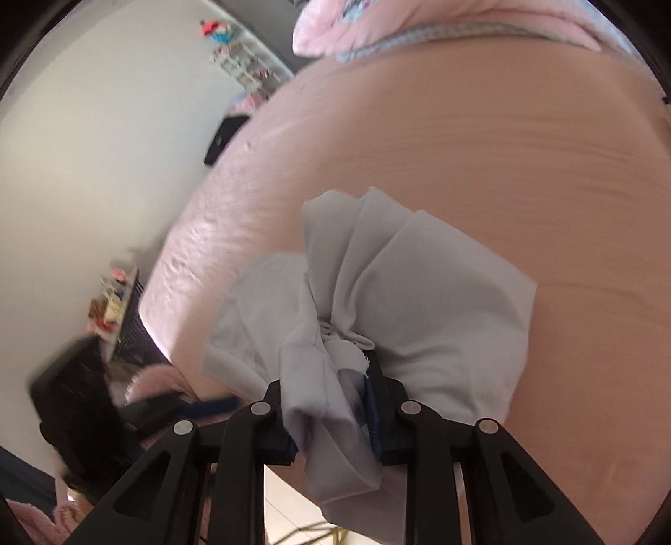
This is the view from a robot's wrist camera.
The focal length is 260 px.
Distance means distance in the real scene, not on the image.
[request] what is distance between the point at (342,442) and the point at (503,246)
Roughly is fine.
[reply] 15 cm.
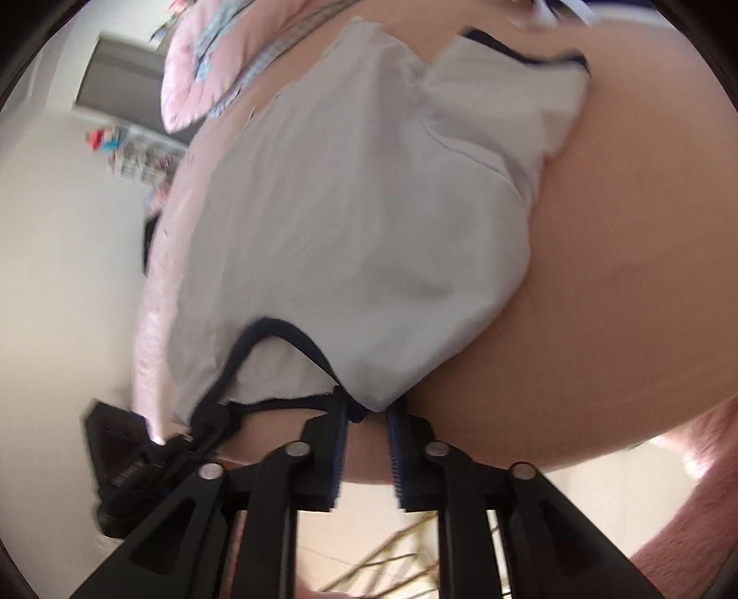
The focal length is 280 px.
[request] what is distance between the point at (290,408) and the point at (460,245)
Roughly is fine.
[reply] 14 cm.
